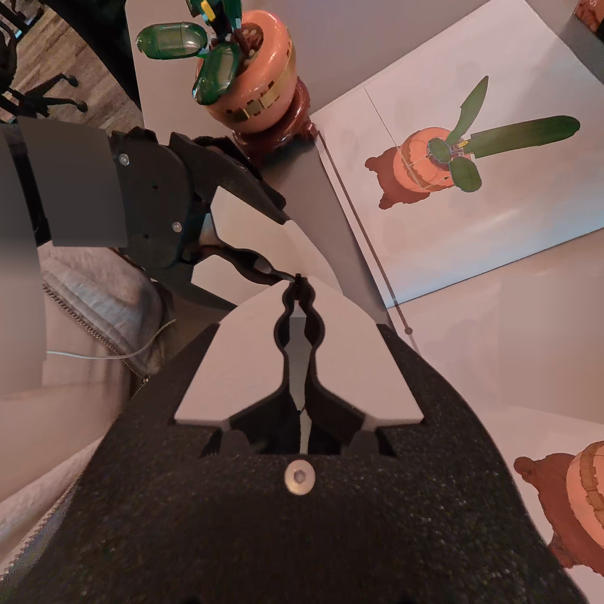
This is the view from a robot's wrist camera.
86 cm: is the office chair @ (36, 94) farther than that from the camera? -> Yes.
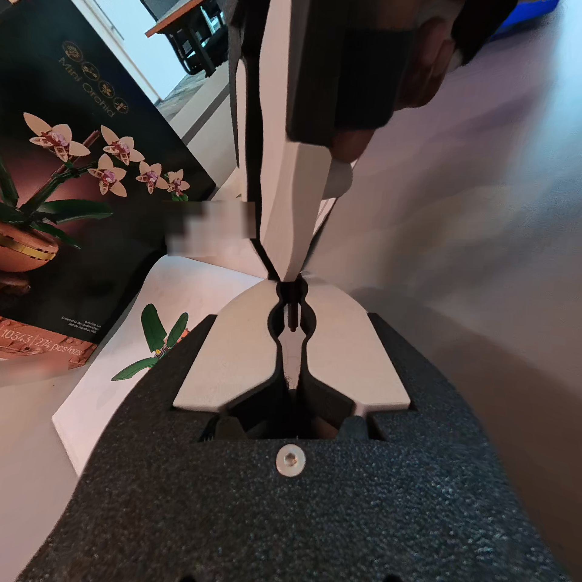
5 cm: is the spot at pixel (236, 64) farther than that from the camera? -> Yes.
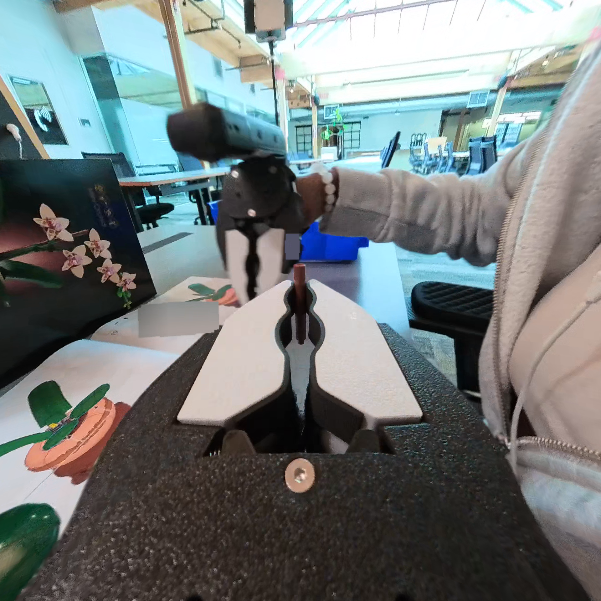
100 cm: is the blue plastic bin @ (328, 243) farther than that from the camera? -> No.
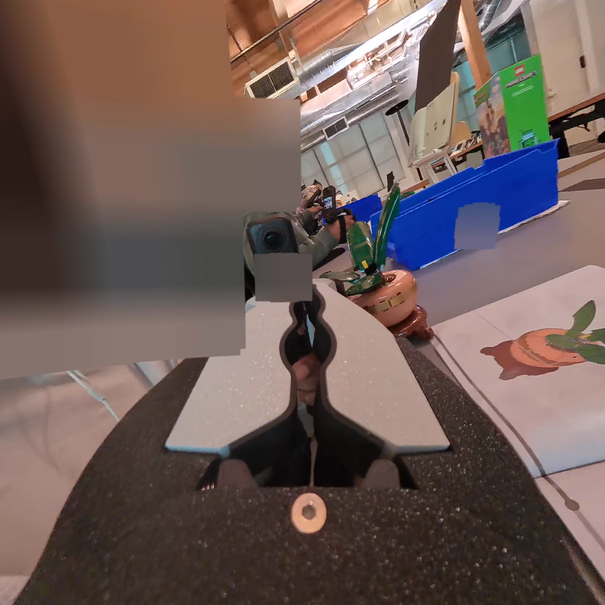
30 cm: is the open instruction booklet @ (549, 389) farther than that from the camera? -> No.
